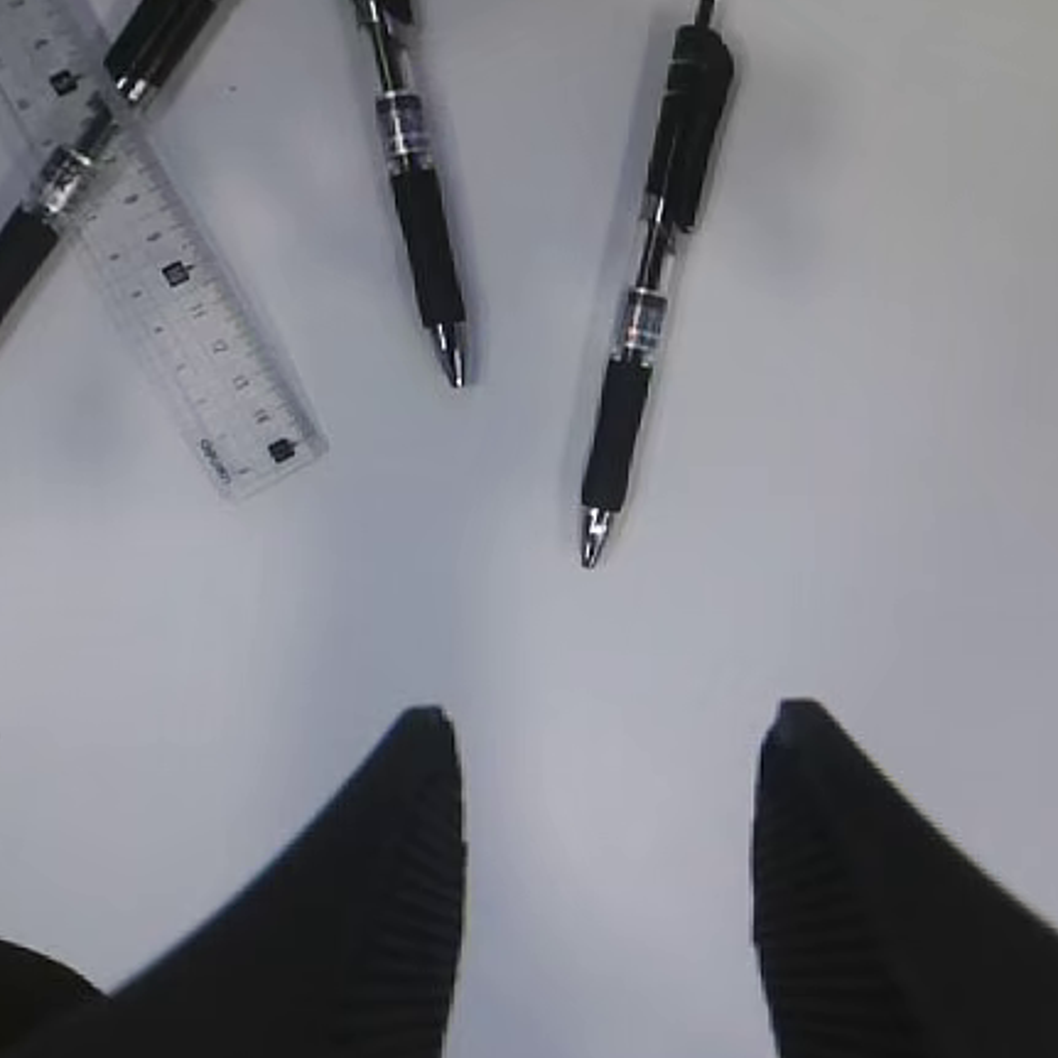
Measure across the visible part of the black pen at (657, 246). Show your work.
Actual size ≈ 13.6 cm
Edge pixels: (582, 551), (713, 25)
Size in pixels = √((713 - 582)² + (551 - 25)²) = 542 px
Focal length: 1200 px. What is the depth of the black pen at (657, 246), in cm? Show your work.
Depth = focal length · actual size / size in pixels = 1200 · 13.6 / 542 = 30.1 cm
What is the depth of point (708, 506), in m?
0.32
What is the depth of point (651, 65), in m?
0.31
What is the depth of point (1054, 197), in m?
0.32
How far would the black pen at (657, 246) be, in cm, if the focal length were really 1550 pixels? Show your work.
Depth = focal length · actual size / size in pixels = 1550 · 13.6 / 542 = 38.9 cm
